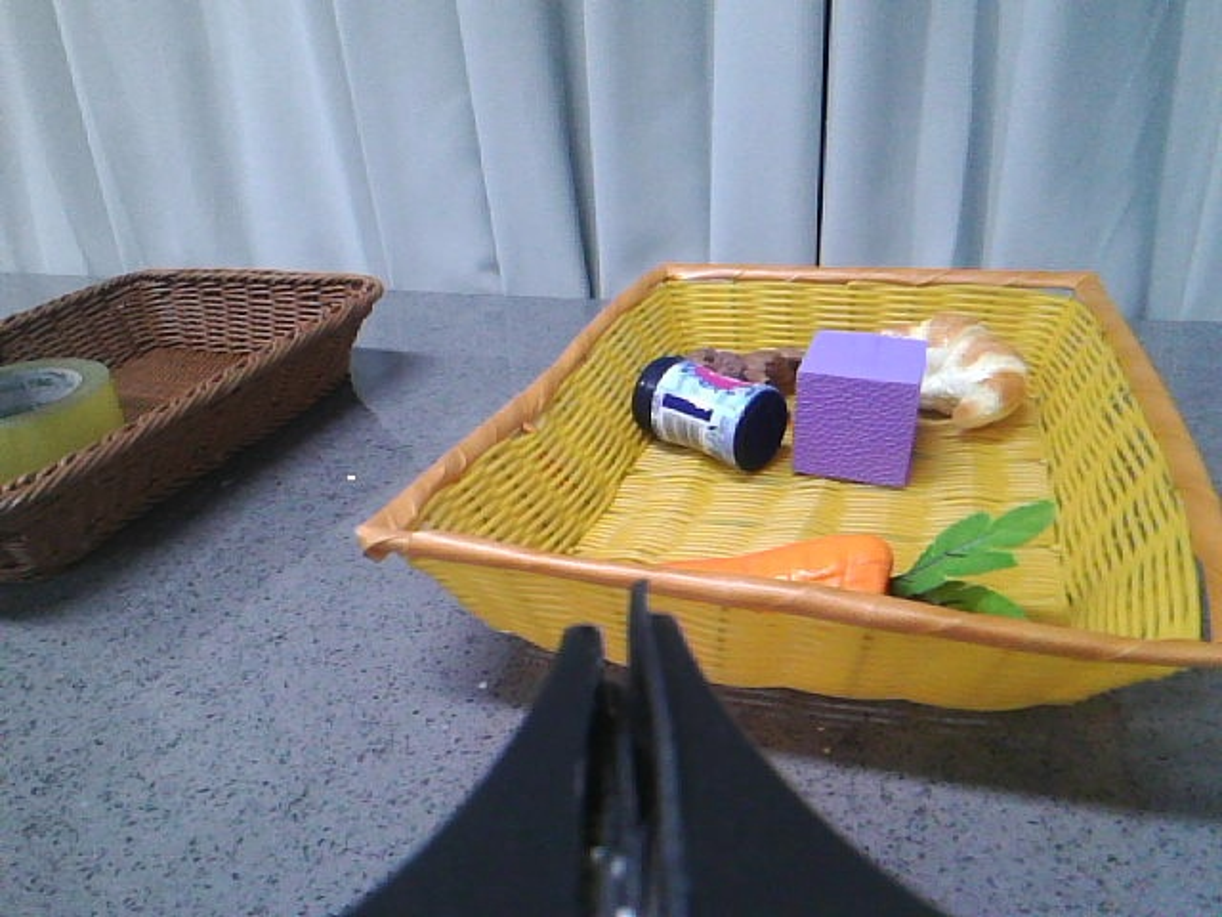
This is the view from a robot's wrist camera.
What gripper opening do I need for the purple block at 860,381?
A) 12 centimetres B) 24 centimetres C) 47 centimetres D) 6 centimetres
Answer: D)
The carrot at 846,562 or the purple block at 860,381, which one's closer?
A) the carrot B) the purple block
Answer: A)
